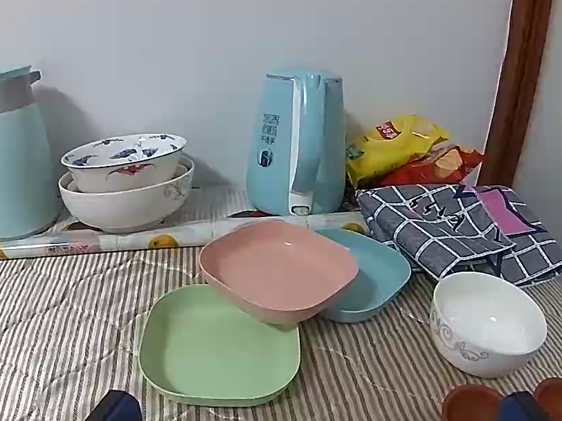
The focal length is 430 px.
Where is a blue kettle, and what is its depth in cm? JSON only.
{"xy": [299, 141], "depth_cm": 48.1}
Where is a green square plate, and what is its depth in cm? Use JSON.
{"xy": [221, 349], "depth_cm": 38.6}
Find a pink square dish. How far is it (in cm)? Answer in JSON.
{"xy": [277, 271], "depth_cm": 44.6}
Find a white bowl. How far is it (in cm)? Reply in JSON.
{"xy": [486, 322], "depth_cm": 42.9}
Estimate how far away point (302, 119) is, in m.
0.476
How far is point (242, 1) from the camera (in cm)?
53.6
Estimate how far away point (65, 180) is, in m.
0.502
